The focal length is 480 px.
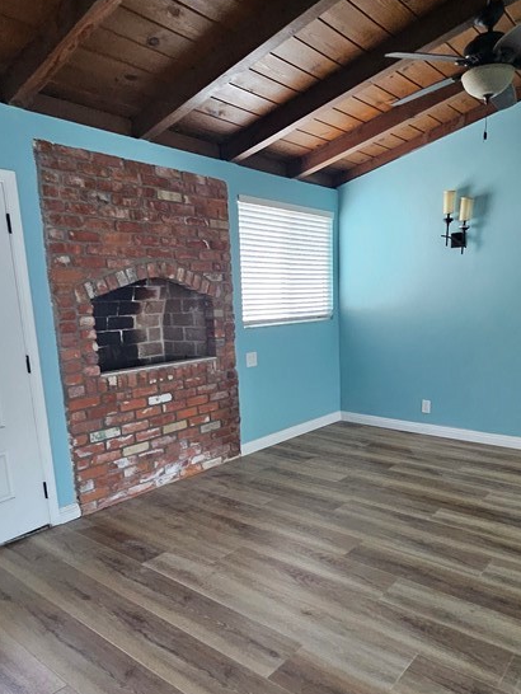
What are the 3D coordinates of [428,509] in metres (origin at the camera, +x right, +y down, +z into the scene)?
(1.13, 1.10, 3.02)

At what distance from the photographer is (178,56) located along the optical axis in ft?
10.3

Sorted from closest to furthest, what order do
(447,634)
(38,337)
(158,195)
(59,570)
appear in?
(447,634)
(59,570)
(38,337)
(158,195)

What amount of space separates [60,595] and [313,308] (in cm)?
361

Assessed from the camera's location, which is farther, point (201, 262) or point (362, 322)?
point (362, 322)

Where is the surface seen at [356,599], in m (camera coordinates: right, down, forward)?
(0.46, 1.21, 2.13)

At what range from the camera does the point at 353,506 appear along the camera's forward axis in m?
3.15

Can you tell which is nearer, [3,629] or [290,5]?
[3,629]

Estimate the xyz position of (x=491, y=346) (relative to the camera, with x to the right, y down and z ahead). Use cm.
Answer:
(212, 3, 427)

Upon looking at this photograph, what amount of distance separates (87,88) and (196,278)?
4.46ft

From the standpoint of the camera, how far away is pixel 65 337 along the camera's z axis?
323 centimetres

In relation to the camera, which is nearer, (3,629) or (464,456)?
(3,629)

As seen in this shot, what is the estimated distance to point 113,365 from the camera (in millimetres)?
3758

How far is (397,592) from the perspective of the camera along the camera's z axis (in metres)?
2.15

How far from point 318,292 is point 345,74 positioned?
2.16m

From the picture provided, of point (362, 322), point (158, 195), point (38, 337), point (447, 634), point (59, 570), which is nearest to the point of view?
point (447, 634)

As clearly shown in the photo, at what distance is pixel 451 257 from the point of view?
450 centimetres

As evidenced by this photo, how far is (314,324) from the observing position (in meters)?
5.15

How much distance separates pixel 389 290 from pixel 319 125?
1.67m

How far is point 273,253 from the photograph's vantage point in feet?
15.4

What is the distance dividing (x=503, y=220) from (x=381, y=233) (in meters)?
1.19

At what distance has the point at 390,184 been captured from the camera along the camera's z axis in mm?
4910

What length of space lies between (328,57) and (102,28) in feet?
4.50
